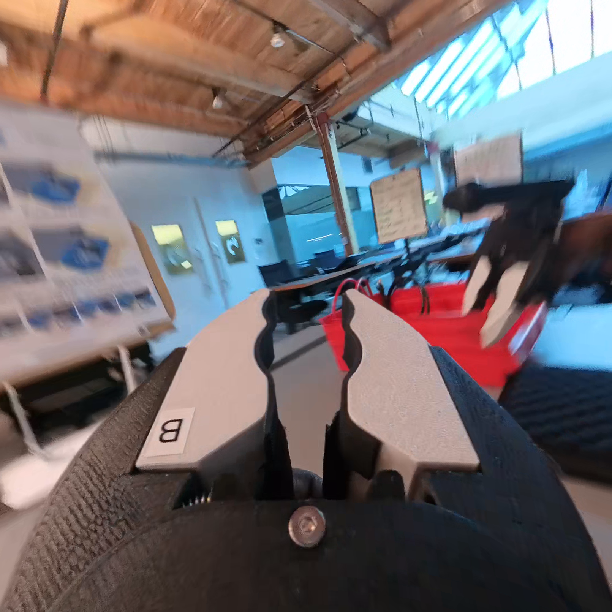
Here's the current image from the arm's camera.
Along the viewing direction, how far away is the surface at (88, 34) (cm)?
About 264.6 centimeters.
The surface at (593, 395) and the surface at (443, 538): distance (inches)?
Roughly 13.7 inches.
